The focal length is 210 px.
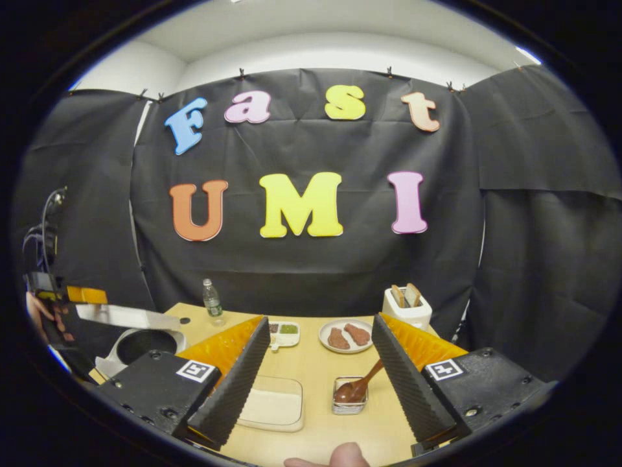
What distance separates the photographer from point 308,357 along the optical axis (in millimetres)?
527

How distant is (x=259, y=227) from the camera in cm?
86.1

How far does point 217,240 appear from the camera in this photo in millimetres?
860

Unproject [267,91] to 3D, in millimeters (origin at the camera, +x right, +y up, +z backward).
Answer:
(-230, 830, -814)

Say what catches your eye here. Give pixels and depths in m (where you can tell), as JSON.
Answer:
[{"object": "rice tray", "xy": [273, 408]}, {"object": "rice cooker", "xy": [145, 344]}, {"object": "wooden spoon", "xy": [361, 386], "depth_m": 0.308}, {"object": "table", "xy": [317, 416]}]

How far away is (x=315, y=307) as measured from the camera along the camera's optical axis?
87.1 cm

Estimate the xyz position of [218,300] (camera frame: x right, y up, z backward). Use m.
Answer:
(-0.347, -0.279, -0.678)

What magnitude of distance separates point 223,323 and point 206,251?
0.38m

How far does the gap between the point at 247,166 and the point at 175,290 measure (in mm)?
784

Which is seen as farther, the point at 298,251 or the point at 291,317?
the point at 298,251

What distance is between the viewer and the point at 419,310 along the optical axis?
510mm

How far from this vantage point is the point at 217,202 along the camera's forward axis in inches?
33.53

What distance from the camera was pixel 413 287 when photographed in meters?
0.62

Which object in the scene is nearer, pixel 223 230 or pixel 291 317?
pixel 291 317

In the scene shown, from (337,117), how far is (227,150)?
0.54 meters

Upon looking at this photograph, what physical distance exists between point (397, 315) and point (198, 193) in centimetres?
95.9

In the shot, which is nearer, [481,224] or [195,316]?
[195,316]

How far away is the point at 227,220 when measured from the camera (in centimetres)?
85.5
